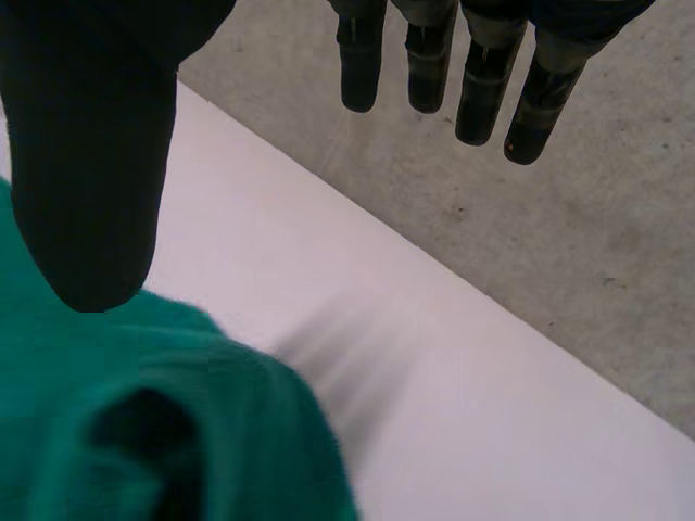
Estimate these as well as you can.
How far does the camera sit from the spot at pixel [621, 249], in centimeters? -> The camera is 50.9 centimeters from the spot at pixel [621, 249].
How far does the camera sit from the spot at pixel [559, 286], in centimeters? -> The camera is 55.2 centimeters from the spot at pixel [559, 286].
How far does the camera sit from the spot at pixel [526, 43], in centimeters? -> The camera is 49.2 centimeters from the spot at pixel [526, 43].
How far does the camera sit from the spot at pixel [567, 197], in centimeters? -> The camera is 52.0 centimeters from the spot at pixel [567, 197].
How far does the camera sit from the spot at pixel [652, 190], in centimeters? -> The camera is 47.8 centimeters from the spot at pixel [652, 190].
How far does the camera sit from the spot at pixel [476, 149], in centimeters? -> The camera is 55.1 centimeters from the spot at pixel [476, 149].
